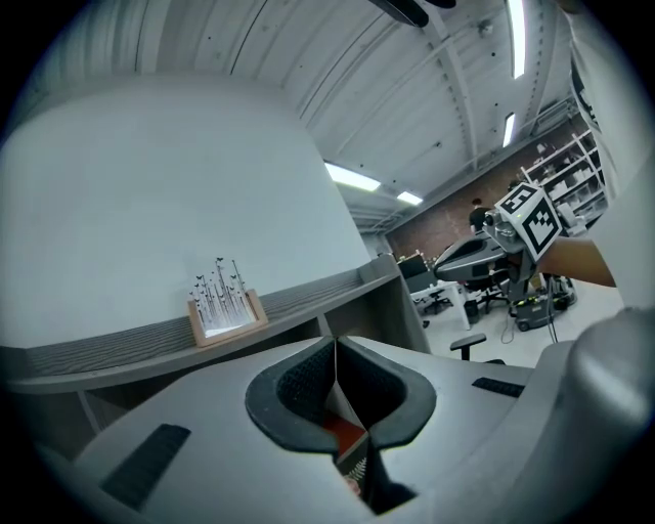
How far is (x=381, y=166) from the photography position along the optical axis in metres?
2.378

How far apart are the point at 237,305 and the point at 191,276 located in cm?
8.5

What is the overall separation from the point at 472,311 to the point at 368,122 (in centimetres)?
300.3

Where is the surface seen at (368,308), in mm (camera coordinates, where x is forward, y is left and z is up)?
(455, -114, -141)

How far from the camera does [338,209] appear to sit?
554mm

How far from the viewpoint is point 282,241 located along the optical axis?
366 mm

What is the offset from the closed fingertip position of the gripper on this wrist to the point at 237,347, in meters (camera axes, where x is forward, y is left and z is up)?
(0.027, 0.107, -0.037)

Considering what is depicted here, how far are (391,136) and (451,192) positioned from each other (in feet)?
10.590

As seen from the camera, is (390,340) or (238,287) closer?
(238,287)

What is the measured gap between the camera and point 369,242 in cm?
455.4

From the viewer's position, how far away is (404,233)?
4638mm

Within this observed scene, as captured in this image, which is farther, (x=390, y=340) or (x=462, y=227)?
(x=462, y=227)

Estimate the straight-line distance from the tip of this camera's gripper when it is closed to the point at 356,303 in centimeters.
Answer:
33.6

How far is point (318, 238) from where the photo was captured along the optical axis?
44.0 centimetres

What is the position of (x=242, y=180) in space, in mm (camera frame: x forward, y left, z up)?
(354, 241, 221)

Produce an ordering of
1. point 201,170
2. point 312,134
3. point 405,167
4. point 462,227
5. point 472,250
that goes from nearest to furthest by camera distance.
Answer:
point 472,250 → point 201,170 → point 312,134 → point 405,167 → point 462,227

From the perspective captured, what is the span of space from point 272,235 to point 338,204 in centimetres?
31.4

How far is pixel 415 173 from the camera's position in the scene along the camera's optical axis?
2902 millimetres

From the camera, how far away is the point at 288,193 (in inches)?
17.12

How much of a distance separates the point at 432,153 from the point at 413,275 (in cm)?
245.7

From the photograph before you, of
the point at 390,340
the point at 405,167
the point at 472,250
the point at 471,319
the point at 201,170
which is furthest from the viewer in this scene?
the point at 405,167

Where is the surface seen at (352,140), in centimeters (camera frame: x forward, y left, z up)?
(169.3, -27.0, 158.2)

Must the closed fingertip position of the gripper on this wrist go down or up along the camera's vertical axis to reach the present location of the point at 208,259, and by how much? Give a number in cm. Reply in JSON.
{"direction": "up", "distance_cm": 5.9}

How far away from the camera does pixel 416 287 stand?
7.533ft

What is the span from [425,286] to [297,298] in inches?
95.69

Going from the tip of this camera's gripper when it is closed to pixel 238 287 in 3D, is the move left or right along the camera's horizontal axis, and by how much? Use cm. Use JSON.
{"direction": "left", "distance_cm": 16.3}

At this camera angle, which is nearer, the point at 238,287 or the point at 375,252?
the point at 238,287
